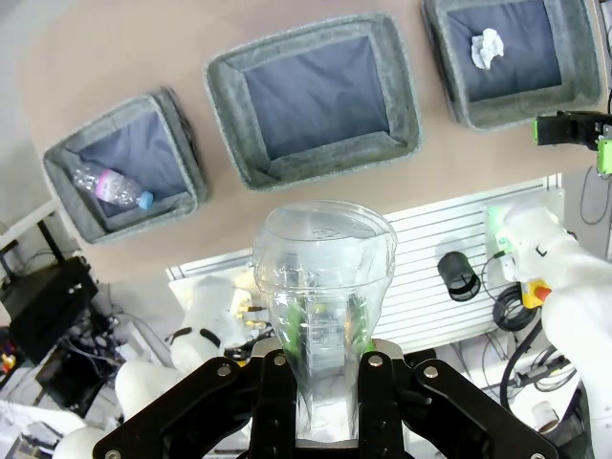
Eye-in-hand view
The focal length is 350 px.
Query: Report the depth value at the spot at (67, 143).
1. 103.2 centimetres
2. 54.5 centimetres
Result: 2
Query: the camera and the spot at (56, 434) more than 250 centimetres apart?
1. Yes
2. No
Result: 2
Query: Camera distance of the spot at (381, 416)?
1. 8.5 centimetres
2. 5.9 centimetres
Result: 1
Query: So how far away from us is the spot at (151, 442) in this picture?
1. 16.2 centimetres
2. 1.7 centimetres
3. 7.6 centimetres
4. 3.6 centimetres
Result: 3
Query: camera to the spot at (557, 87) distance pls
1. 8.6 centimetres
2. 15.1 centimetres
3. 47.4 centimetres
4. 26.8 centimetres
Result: 3
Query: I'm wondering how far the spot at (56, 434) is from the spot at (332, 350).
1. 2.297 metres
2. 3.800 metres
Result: 1
